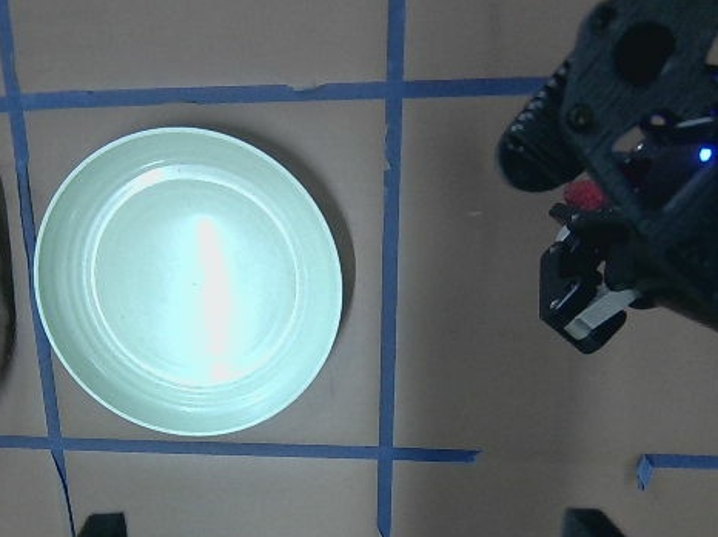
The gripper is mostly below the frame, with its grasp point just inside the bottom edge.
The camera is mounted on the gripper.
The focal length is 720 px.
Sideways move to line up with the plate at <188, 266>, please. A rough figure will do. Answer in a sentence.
My estimate is 0.09 m to the left.
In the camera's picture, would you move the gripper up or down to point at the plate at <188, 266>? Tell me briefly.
Up.
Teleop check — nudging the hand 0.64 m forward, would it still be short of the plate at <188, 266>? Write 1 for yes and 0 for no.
0
